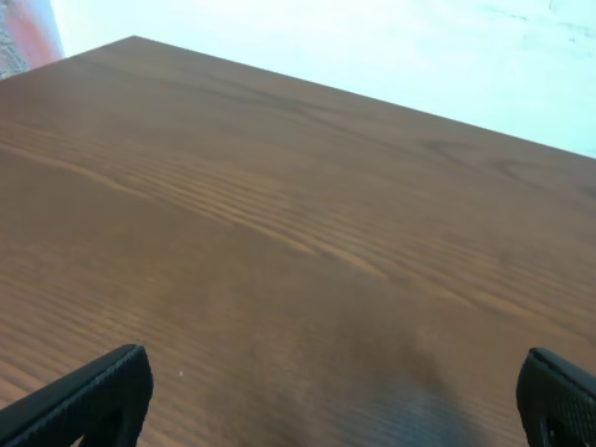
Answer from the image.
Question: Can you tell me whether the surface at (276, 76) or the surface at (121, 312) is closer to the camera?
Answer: The surface at (121, 312).

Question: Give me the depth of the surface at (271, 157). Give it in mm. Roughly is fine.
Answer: 448 millimeters.

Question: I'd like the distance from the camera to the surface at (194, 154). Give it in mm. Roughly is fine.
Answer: 437 millimeters.

